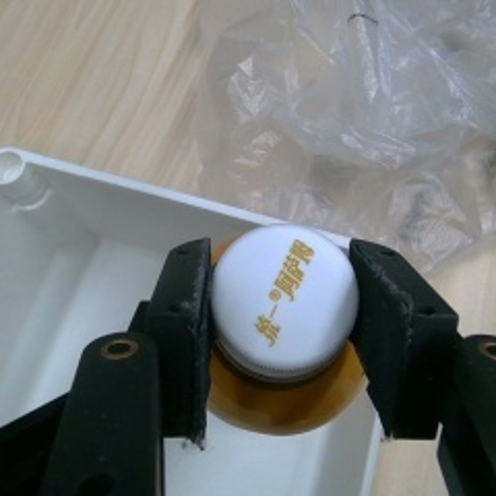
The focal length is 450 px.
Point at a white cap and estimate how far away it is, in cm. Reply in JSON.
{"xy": [286, 284], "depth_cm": 9.0}
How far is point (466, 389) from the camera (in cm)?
6.5
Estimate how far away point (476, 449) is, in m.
0.065
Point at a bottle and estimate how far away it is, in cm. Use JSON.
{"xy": [288, 377], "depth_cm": 9.1}
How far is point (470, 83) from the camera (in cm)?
20.9
